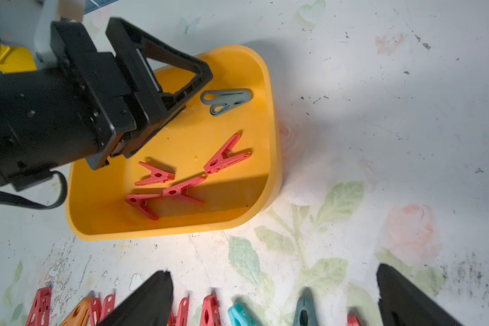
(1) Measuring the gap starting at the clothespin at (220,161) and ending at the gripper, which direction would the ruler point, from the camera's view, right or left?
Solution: right
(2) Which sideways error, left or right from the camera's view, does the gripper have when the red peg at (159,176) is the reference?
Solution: right
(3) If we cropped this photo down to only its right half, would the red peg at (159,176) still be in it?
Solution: no
